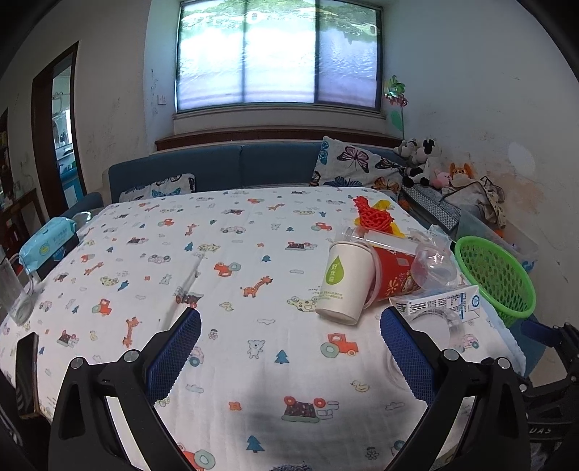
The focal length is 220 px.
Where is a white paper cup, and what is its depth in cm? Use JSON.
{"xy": [344, 286], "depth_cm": 24.0}
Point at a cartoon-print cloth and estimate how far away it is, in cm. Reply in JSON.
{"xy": [216, 261], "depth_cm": 37.1}
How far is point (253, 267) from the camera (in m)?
0.358
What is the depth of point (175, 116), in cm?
165.5
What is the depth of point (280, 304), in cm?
29.4
